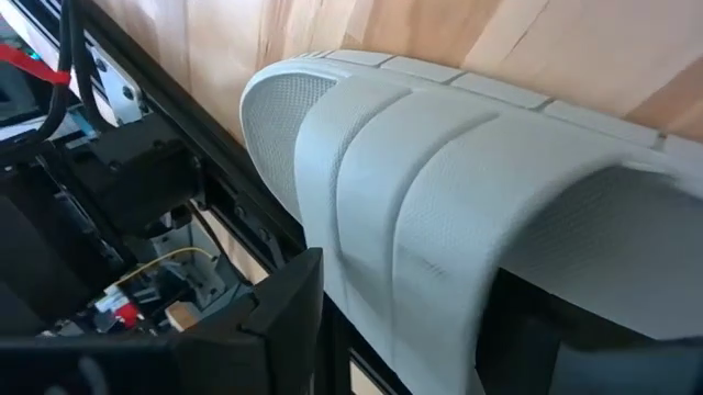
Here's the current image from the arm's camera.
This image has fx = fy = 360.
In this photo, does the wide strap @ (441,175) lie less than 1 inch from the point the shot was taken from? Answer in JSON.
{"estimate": false}

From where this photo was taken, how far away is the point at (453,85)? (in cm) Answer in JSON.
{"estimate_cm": 10.0}

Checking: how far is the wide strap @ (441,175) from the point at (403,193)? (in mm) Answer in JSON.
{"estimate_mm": 9}

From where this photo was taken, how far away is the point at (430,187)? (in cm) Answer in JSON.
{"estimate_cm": 7.7}

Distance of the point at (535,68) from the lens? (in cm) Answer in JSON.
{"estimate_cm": 10.0}

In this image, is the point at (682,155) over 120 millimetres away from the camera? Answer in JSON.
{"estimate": false}

